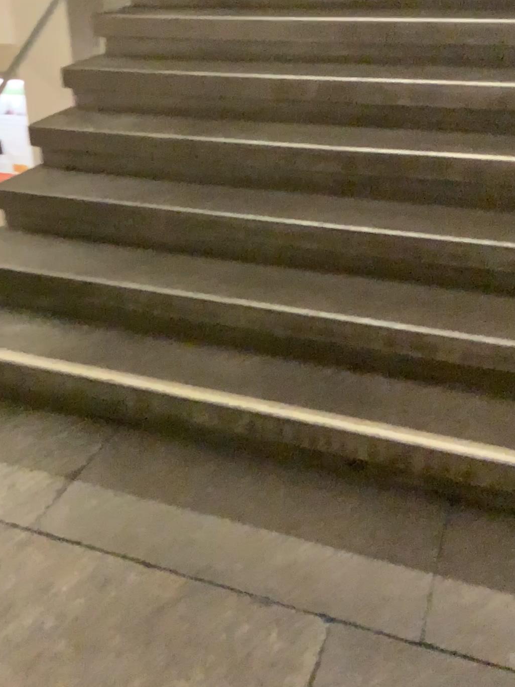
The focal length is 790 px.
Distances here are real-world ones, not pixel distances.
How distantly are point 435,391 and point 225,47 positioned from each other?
1740 mm

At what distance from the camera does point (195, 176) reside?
281 centimetres

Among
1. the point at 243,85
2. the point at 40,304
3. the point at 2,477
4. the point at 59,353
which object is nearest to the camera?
the point at 2,477

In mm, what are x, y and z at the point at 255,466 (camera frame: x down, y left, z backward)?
(334, 8, -2194)

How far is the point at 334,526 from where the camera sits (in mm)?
1987

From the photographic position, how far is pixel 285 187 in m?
2.72

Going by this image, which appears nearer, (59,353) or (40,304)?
(59,353)

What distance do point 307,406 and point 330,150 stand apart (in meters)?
0.97

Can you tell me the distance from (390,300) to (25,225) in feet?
4.53

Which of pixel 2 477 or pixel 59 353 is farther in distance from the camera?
pixel 59 353

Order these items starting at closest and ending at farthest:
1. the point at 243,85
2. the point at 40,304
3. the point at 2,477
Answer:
1. the point at 2,477
2. the point at 40,304
3. the point at 243,85

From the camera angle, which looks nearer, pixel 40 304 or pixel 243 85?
pixel 40 304

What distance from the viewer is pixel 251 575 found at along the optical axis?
185 centimetres

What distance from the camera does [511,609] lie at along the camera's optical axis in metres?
1.77

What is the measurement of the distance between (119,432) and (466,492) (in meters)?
0.97

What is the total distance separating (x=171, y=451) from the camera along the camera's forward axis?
2.25 meters

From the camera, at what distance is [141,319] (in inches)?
101

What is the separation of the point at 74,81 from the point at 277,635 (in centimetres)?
233

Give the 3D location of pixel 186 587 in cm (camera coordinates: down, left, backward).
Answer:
(55, 16, -183)

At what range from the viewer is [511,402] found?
85.0 inches

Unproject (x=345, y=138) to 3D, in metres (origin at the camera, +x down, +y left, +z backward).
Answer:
(-0.71, -0.30, -2.71)

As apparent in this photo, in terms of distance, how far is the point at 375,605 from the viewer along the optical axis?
1.78m

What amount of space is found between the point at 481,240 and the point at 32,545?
4.92 feet
